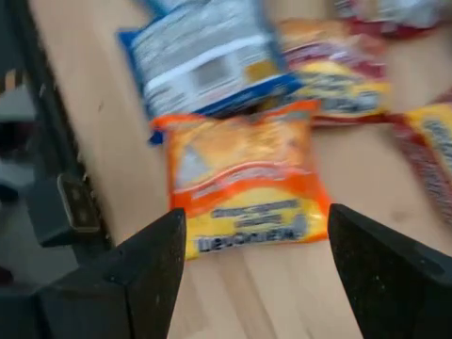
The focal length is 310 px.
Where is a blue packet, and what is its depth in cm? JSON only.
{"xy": [206, 61], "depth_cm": 24.7}
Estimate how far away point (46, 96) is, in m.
0.284
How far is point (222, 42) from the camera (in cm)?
24.6
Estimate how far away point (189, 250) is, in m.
0.230
